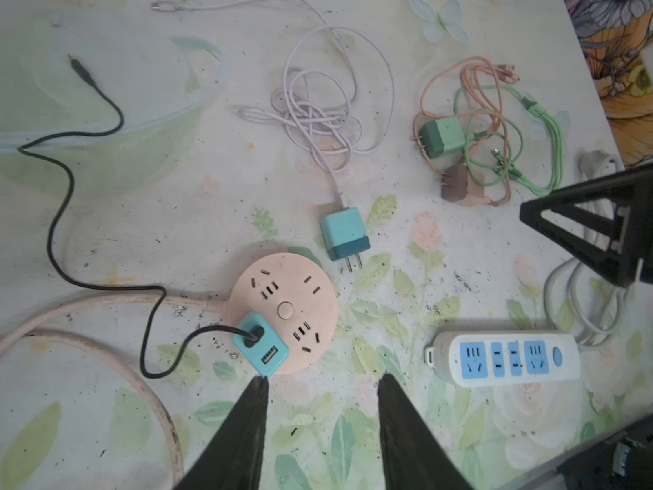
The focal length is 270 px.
Work out how far pixel (522, 171) is from the camera's viewpoint.
(A) 41.8 centimeters (B) 11.2 centimeters (C) 21.7 centimeters
(A) 41.8 centimeters
Depth reading at the round pink power strip at (294, 293)?
(A) 25.7 centimeters (B) 86.5 centimeters (C) 47.2 centimeters
(A) 25.7 centimeters
Depth ordering question: pixel (101, 440) in front of pixel (531, 183) relative to the camera?
(A) No (B) Yes
(B) Yes
Could you check if pixel (495, 437) is closer to the camera than 73 centimeters?
(A) Yes (B) No
(A) Yes
What is the distance between the camera and pixel (432, 83)?
(A) 84.2 centimeters (B) 39.9 centimeters
(B) 39.9 centimeters
